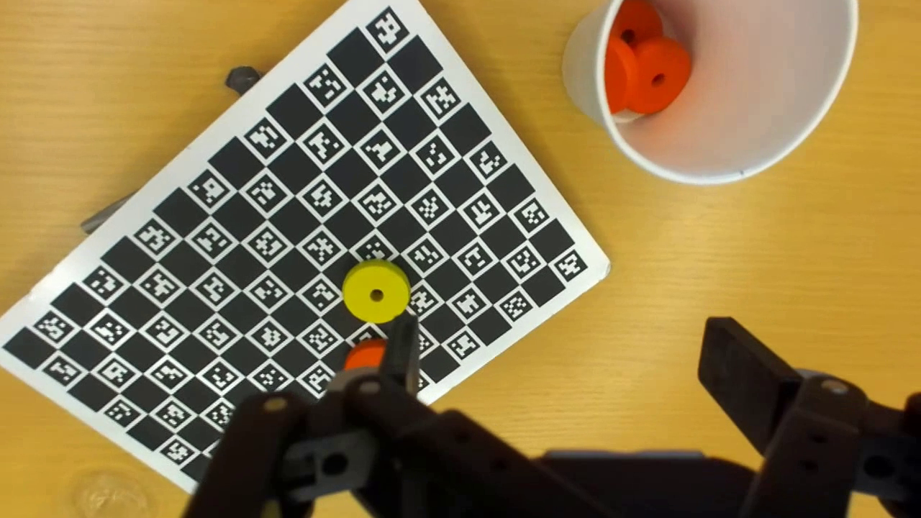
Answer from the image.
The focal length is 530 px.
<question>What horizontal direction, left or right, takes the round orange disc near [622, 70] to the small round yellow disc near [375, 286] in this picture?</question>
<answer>left</answer>
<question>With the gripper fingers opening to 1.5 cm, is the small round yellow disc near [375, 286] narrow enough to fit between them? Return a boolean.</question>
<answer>False</answer>
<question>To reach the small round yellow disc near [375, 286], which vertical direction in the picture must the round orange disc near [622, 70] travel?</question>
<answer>down</answer>
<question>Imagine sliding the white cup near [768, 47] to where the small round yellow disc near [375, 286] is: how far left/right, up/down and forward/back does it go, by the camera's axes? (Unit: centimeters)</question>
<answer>left by 16.9 / down by 9.9 / forward by 7.8</answer>
